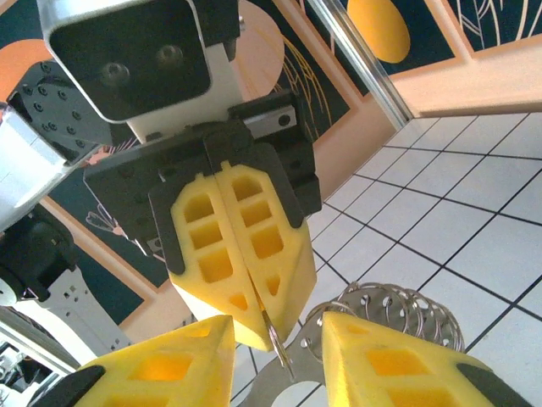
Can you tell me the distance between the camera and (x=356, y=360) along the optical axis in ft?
0.21

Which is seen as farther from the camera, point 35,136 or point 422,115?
point 422,115

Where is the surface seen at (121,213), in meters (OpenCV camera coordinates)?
(-0.068, 0.003, 0.152)

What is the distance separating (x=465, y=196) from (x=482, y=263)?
0.14 m

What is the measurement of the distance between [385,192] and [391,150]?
0.16m

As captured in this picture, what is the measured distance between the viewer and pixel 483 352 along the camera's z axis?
321 millimetres

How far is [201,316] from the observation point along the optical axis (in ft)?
0.39

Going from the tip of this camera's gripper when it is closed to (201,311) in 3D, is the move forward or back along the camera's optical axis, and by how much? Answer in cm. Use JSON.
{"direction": "forward", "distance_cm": 2.2}

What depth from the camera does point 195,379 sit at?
6.0 centimetres

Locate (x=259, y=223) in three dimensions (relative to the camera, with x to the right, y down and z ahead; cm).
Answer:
(-0.4, 0.6, 12.0)

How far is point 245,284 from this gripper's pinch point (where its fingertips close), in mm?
22

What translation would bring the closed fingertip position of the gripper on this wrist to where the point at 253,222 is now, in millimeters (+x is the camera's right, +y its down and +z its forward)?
(-8, -29, 31)

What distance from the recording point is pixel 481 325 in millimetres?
342

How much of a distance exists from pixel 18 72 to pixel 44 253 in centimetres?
48.9

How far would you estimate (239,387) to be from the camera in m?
0.53

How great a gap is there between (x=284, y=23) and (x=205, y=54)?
74.6cm

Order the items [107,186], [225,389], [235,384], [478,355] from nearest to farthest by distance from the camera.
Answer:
[225,389] → [107,186] → [478,355] → [235,384]

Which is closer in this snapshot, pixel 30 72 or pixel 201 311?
pixel 201 311

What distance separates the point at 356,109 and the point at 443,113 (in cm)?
20.1

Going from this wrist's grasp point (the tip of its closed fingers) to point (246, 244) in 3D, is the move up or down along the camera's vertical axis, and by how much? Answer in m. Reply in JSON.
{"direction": "up", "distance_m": 0.021}

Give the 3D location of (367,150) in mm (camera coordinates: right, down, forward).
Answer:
(250, -147, 868)

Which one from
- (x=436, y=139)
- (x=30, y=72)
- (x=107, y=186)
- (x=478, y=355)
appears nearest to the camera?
(x=107, y=186)

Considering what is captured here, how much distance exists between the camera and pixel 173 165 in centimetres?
13.9

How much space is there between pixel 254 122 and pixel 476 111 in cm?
66.8

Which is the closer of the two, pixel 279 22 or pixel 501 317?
pixel 501 317

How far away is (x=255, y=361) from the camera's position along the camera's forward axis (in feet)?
1.79

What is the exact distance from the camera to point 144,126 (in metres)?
0.15
